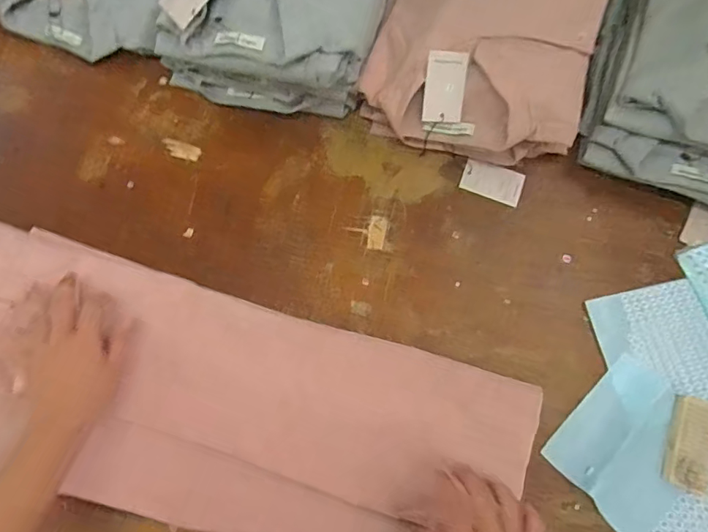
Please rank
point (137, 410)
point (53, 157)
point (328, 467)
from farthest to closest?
point (53, 157) > point (328, 467) > point (137, 410)

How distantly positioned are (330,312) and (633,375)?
0.368 meters

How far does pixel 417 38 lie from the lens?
0.597 metres

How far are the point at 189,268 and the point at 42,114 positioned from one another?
0.288 m

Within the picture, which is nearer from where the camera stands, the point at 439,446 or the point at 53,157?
the point at 439,446

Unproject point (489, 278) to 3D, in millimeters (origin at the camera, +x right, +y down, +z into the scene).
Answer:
(171, 16, 606)

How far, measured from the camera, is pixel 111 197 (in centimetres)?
60.5

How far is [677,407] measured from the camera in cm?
57.2

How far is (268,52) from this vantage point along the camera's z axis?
0.532 m

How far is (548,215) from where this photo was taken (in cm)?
64.0

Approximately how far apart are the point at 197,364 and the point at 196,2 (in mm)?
421

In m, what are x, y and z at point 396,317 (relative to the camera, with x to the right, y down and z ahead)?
(0.051, 0.064, 0.587)

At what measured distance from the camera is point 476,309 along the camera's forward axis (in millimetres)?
594

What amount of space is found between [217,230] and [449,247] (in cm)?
29.8

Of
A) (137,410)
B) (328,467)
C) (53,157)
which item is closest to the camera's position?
(137,410)

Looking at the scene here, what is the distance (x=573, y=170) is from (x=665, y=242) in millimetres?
149

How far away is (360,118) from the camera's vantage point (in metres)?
0.644

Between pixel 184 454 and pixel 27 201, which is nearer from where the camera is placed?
pixel 184 454

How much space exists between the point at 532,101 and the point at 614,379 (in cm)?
34.4

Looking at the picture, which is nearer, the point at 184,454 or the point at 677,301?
the point at 184,454

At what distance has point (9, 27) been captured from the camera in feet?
2.048

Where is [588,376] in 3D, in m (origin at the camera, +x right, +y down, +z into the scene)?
(0.279, 0.132, 0.577)

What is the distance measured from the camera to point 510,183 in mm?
639
